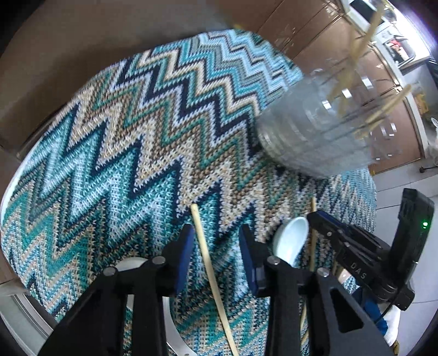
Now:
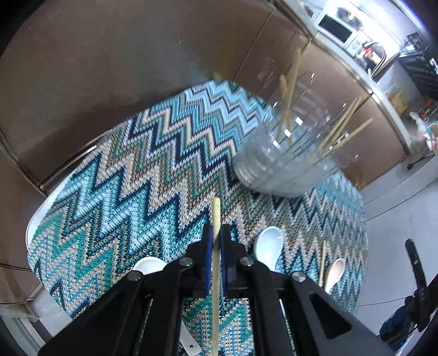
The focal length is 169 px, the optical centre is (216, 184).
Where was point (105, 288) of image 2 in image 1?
[81, 288]
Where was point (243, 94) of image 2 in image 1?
[268, 49]
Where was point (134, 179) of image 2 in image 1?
[119, 138]
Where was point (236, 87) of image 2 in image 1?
[260, 40]
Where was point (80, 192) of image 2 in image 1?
[49, 159]
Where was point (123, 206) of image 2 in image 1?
[100, 178]
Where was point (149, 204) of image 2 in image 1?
[137, 175]
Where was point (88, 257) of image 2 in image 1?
[58, 248]
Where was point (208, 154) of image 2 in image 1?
[224, 108]
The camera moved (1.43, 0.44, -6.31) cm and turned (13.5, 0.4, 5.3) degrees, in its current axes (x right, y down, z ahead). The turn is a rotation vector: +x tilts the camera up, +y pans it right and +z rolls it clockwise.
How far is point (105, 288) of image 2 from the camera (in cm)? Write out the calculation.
In image 1: (81, 288)
Lens distortion: too large to triangulate
Depth ≈ 12.3 cm
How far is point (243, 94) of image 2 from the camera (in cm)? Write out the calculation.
In image 1: (268, 49)
Lens distortion: too large to triangulate
Depth ≈ 37.1 cm
